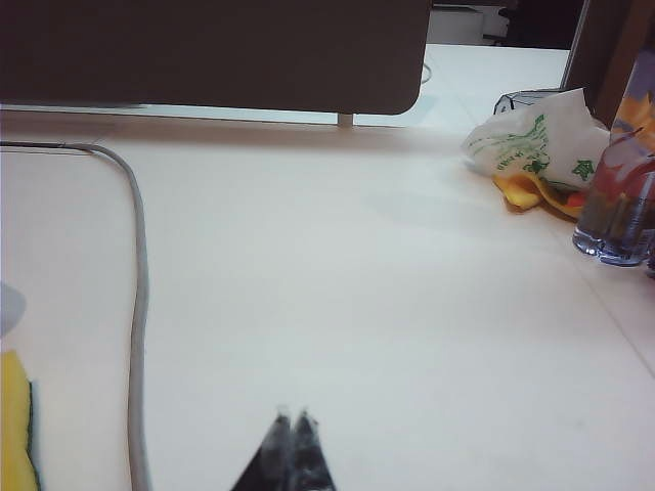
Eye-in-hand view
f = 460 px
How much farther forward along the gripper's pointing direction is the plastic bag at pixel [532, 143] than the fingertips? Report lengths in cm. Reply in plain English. In the pointing direction, the distance still to close between the jaws and the plastic bag at pixel [532, 143] is 39 cm.
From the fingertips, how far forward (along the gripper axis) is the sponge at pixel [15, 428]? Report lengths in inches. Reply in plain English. The fingertips would draw level with the sponge at pixel [15, 428] after a forward move of 3 in.
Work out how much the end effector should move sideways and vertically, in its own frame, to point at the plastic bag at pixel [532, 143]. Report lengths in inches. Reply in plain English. In the gripper's own frame, pointing the fingers straight at the plastic bag at pixel [532, 143] calls for a shift of 8 in to the right and 3 in down.
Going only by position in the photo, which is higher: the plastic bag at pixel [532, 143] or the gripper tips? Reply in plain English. In the photo, the plastic bag at pixel [532, 143] appears higher than the gripper tips.
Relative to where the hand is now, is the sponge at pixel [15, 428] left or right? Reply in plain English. To grasp the sponge at pixel [15, 428], the jaws have to slide left.
